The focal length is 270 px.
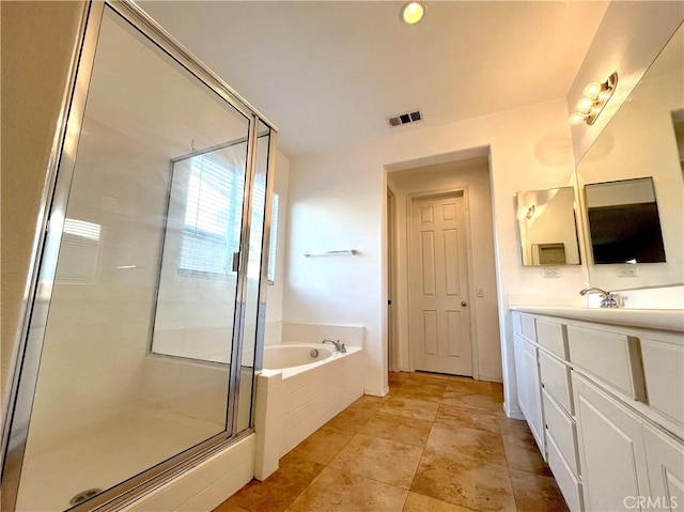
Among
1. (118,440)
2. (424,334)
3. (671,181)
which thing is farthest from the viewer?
(424,334)

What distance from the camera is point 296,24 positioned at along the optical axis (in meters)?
1.70

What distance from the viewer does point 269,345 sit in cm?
269

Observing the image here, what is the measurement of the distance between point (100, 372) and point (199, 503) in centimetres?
108

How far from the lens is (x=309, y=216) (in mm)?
3148

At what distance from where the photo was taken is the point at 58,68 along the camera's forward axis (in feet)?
2.04

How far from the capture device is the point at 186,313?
1.95 metres

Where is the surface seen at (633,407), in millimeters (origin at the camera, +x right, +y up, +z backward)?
(632, -329, -595)

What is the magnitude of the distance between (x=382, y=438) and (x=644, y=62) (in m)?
2.47

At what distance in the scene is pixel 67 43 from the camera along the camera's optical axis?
2.18 ft

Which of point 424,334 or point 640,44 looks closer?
point 640,44

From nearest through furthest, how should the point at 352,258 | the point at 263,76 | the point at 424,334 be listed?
the point at 263,76, the point at 352,258, the point at 424,334

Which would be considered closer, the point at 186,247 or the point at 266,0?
the point at 266,0

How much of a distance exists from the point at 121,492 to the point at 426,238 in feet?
11.5

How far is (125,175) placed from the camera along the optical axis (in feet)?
5.99

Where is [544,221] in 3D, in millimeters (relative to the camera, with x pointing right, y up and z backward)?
(1623, 274, -2199)

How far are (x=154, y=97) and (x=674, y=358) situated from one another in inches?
107

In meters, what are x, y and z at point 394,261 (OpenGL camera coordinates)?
(0.69, -0.07, -3.60)

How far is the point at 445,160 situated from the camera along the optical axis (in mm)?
2748

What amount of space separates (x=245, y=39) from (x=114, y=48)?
2.70 ft

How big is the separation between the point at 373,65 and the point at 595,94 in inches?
57.3

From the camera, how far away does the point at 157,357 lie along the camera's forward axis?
1.82m

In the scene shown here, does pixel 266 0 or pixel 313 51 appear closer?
pixel 266 0
